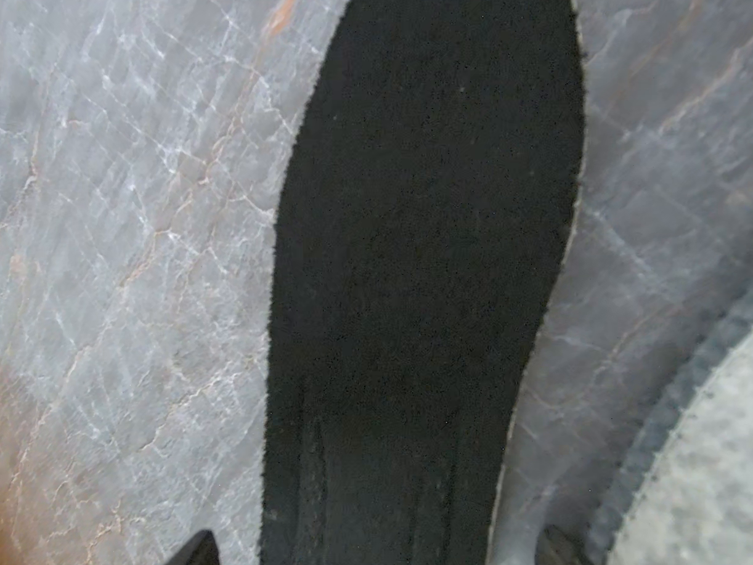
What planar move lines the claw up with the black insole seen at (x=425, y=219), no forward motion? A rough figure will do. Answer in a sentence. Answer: Go 1 cm right and 6 cm up.
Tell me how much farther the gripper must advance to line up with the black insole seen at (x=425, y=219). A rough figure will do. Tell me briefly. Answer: Still 4 cm.
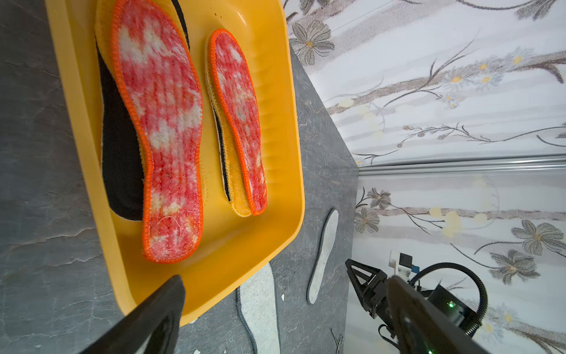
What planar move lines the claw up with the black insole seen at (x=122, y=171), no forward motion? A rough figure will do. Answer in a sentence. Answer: Go 15 cm left and 1 cm up.
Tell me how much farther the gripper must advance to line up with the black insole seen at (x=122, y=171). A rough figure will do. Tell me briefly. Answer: Still 10 cm.
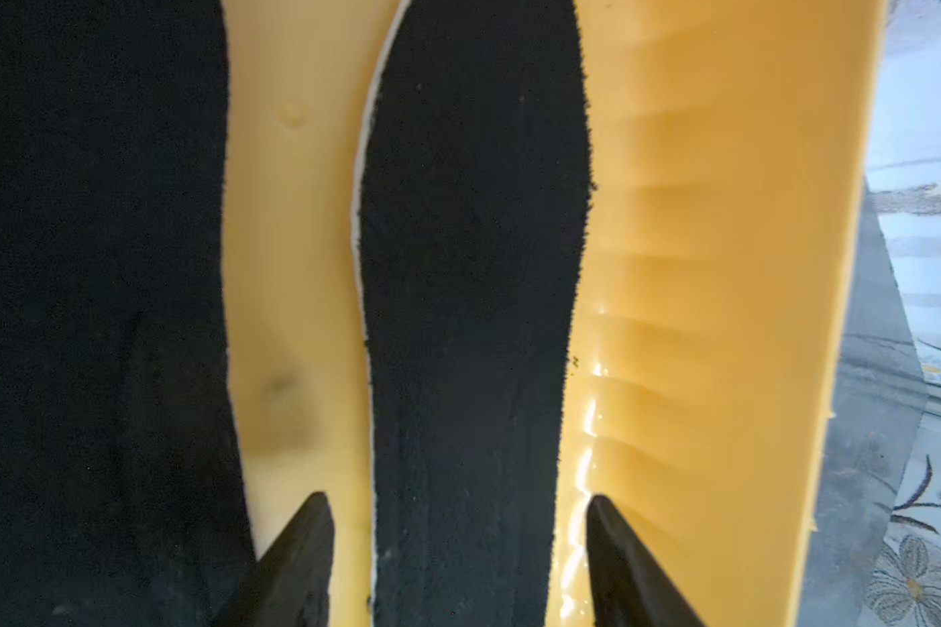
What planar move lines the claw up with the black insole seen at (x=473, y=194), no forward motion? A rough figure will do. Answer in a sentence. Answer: Go 0 cm right and 5 cm up.
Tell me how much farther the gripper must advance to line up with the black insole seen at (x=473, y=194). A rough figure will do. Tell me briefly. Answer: Still 5 cm.
